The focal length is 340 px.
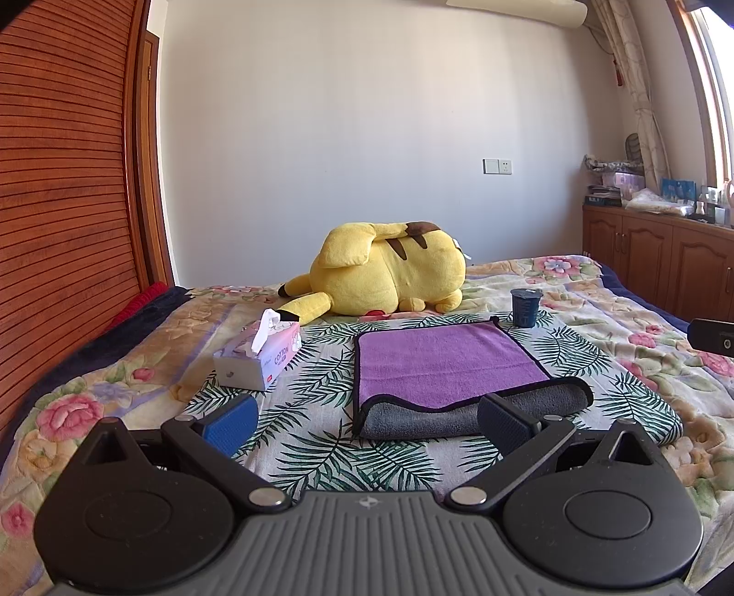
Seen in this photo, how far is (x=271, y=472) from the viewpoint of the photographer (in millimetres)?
316

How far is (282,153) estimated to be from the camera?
1626 mm

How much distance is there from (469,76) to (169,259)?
79.00 inches

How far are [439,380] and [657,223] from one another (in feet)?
4.77

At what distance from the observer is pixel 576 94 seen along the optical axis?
146.6cm

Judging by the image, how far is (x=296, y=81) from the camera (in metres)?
1.48

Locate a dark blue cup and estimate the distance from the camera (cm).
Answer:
[525,306], 61.9 cm

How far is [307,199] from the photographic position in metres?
1.72

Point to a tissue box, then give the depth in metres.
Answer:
[258, 358], 0.461 metres

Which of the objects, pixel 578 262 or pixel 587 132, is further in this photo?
pixel 587 132

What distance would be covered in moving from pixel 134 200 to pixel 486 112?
172.1cm

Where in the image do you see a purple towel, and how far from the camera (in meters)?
(440, 360), 0.526 meters

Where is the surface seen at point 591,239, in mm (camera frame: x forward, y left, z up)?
(1683, -1313, 466)

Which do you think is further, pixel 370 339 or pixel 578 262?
pixel 578 262

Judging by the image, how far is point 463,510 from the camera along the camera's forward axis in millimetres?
56

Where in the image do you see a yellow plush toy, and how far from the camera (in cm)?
[390,274], 80.3 cm

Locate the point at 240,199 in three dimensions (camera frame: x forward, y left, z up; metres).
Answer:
(1.704, 0.712, 0.650)

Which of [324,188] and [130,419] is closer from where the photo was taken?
[130,419]

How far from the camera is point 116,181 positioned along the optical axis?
685 millimetres

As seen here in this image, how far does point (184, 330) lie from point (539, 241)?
1850 millimetres

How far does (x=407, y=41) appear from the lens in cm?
140.5

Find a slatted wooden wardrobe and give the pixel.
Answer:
(63, 206)
